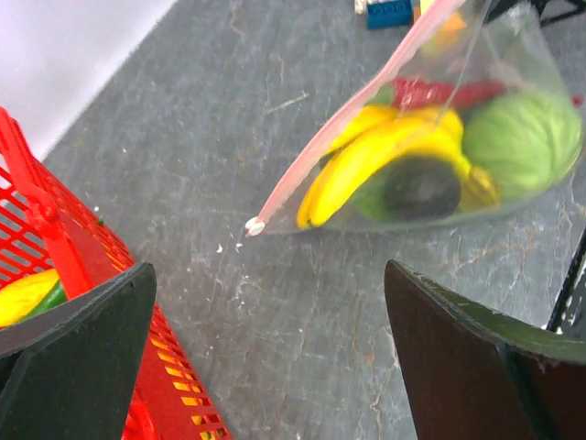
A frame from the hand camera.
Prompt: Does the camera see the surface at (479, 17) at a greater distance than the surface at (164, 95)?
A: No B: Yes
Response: A

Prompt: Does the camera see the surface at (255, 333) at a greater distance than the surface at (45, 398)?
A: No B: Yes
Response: B

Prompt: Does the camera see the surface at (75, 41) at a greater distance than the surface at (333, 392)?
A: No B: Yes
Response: B

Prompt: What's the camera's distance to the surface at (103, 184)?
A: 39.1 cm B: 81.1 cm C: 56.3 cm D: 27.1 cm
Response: C

